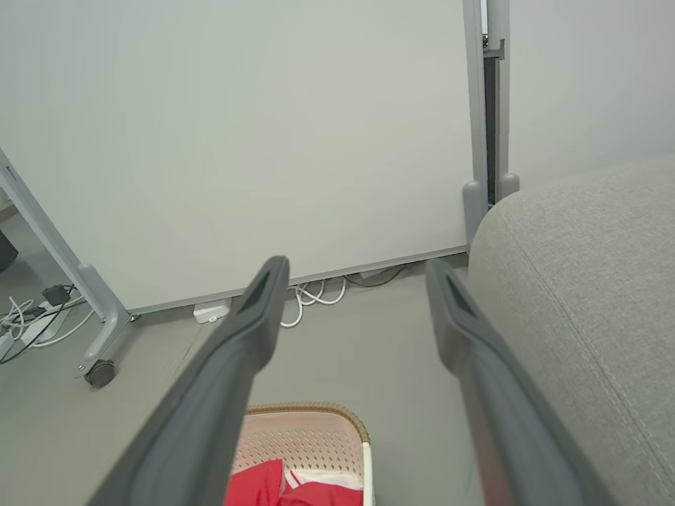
The distance from the camera to the spot at <544, 115> comes out to 63.2 centimeters.
Of the spot at <451, 337> and the spot at <428, 401>, the camera is farther from the spot at <428, 401>.
The photo places the spot at <112, 86> at a depth of 64.1 centimeters.
Out of the spot at <503, 393> and the spot at <377, 379>, the one further from the camera is the spot at <377, 379>.
From the viewpoint of this photo, the spot at <498, 357> is 6.9 centimeters away.
